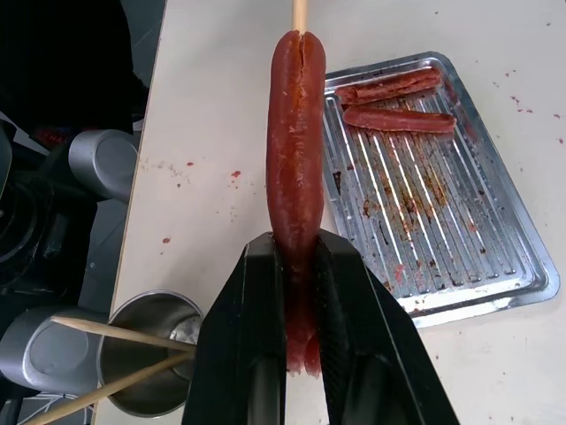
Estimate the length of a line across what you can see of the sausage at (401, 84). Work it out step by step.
Physical size: about 8.7 cm
Edge pixels: (340, 98), (440, 76)
Size in the image = sqrt((440 - 340)^2 + (98 - 76)^2) = 102 px
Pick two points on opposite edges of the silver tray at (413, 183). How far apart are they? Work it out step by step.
Physical size: about 22.7 cm
Edge pixels: (356, 68), (479, 314)
Size in the image = sqrt((479 - 356)^2 + (314 - 68)^2) = 275 px
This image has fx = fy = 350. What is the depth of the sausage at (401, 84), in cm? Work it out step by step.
Depth = focal length * physical size / size in the image = 350 * 8.7 / 102 = 29.9 cm
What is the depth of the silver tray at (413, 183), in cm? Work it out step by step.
Depth = focal length * physical size / size in the image = 350 * 22.7 / 275 = 28.9 cm
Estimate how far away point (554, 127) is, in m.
0.285
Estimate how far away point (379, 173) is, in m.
0.287
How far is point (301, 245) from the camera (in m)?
0.086
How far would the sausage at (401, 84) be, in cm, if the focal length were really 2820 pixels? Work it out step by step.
Depth = focal length * physical size / size in the image = 2820 * 8.7 / 102 = 240.5 cm
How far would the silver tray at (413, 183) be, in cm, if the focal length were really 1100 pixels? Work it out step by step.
Depth = focal length * physical size / size in the image = 1100 * 22.7 / 275 = 90.8 cm
